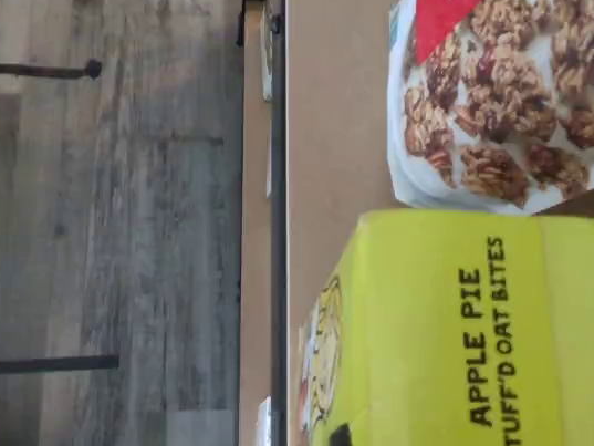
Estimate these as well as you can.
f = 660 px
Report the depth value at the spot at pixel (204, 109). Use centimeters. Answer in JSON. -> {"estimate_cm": 110.2}
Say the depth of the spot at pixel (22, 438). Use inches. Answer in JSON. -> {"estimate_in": 35.9}
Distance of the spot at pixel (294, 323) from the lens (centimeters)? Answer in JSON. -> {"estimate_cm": 27.5}
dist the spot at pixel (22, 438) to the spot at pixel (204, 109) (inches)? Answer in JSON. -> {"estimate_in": 22.3}
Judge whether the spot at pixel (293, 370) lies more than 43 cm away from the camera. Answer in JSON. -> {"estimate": false}
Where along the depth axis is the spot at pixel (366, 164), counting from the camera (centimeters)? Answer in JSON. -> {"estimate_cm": 29.9}
